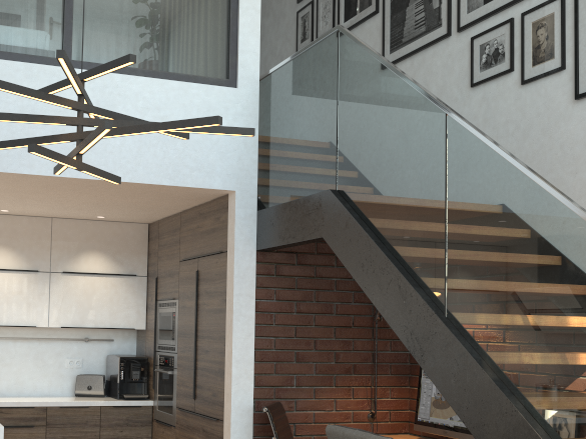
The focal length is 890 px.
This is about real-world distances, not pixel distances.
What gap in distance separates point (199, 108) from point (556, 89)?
221 centimetres

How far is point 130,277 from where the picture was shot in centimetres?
771

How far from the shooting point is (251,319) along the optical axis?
19.4 feet

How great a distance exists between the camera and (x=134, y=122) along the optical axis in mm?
2996

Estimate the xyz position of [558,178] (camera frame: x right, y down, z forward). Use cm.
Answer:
(148, -23, 519)

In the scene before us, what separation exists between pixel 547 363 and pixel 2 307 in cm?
506

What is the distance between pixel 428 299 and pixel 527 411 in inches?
31.5

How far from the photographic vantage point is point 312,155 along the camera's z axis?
214 inches

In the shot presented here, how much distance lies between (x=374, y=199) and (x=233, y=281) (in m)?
1.52

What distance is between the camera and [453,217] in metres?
4.08

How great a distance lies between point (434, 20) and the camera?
6.43 metres

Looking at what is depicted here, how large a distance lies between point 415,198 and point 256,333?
1.96m

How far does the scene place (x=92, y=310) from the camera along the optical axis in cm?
753

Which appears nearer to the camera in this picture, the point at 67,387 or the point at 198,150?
the point at 198,150

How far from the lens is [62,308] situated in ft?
24.4

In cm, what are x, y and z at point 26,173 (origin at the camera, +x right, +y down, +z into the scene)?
(-164, -29, 538)

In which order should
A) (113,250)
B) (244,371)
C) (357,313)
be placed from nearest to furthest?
(244,371) < (357,313) < (113,250)

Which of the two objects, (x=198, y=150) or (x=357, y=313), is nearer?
(x=198, y=150)

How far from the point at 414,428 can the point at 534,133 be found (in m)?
2.06

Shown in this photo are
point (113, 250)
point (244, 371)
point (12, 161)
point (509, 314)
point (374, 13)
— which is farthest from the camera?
point (113, 250)

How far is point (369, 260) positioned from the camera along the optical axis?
463cm

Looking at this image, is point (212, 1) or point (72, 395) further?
point (72, 395)

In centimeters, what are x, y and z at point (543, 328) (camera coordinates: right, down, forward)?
(95, 42, 350)
